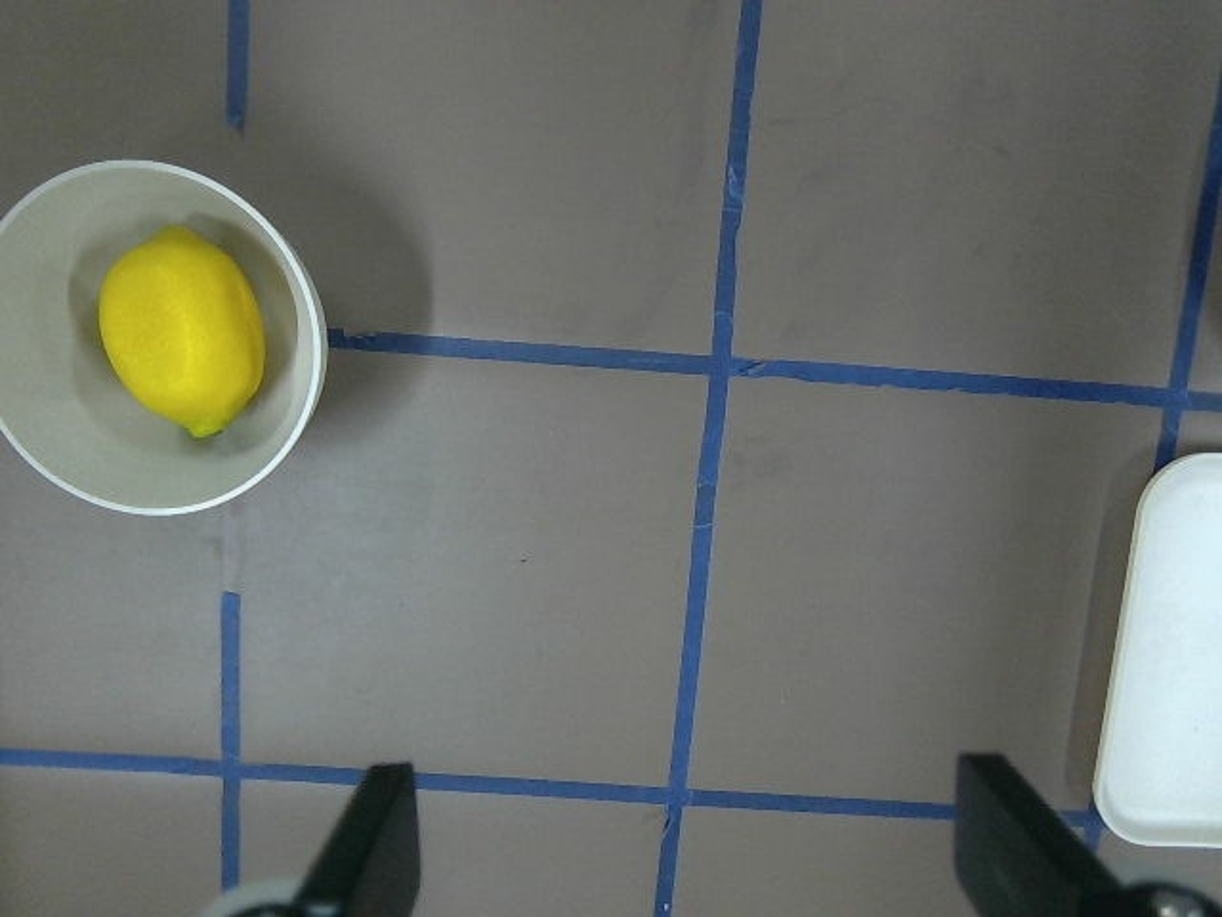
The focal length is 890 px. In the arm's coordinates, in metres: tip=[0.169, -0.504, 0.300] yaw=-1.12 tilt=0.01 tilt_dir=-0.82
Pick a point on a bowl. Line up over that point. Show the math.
Bowl: pixel (58, 411)
Going straight down, the gripper lands at: (631, 506)
Gap right in the picture ≈ -0.265 m
Gap up in the picture ≈ 0.059 m
Picture right, in the arm's axes = (cos(yaw), sin(yaw)) = (cos(-1.12), sin(-1.12)) = (0.436, -0.900)
Picture up, in the arm's axes = (-sin(yaw), cos(yaw)) = (0.900, 0.436)
Move = gap right × picture right + gap up × picture up = -0.265 × (0.436, -0.900) + 0.059 × (0.900, 0.436) = (-0.062, 0.264) m
Target = tip + move = (0.169, -0.504) + (-0.062, 0.264) = (0.107, -0.240) m
Distance to move = √((-0.062)² + 0.264²) = 0.271 m
Lined up before the move (within 0.02 m)? 0.271 ≥ 0.02, so no
